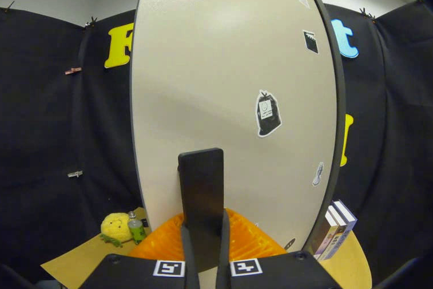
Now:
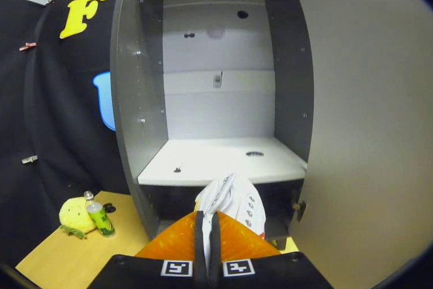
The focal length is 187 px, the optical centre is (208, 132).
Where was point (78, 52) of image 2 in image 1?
[123, 83]
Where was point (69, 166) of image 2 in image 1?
[112, 183]
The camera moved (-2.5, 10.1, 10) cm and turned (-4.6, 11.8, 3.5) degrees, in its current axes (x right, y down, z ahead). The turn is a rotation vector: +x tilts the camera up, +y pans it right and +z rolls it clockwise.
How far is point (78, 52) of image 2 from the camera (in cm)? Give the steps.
In image 1: (123, 83)
Lens distortion: too large to triangulate
Depth by eye ≈ 63.0 cm
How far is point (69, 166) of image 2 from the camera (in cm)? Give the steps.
In image 1: (112, 183)
Lens distortion: too large to triangulate
Depth by eye ≈ 70.9 cm
